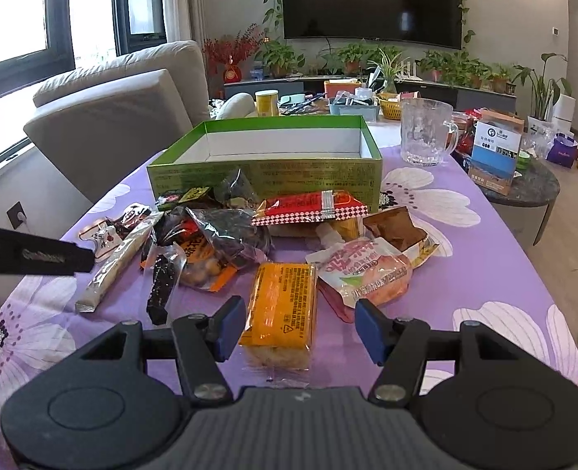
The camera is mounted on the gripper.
Estimate, in the real 3D scene, the distance from point column 167, row 37 to the green box at column 264, row 173. Use a full sentence. Answer: The vector from point column 167, row 37 to the green box at column 264, row 173 has a length of 94in.
closer one? the green box at column 264, row 173 / point column 77, row 92
Use a full sentence. Answer: Between point column 77, row 92 and the green box at column 264, row 173, the nearer to the camera turns out to be the green box at column 264, row 173.
Does the camera see point column 299, row 149 at a greater distance than the pink pouch at column 363, row 273? Answer yes or no. Answer: yes
Could you estimate how far point column 259, row 18 is from the camera? Use a full sentence. Answer: From the lens, point column 259, row 18 is about 85in away.
Estimate the camera's range to the cluttered round table at column 536, row 185. Use a full sentence. Answer: The camera is separated from the cluttered round table at column 536, row 185 by 31in.
What is the depth value of the orange cracker pack at column 281, row 306? Use a full sentence. Answer: In this image, the depth of the orange cracker pack at column 281, row 306 is roughly 8in.
What's the difference between how far point column 167, row 37 is and how far point column 489, row 315 is from the camera? Use a full sentence. Answer: Point column 167, row 37 is more remote from the camera than point column 489, row 315 by 68in.
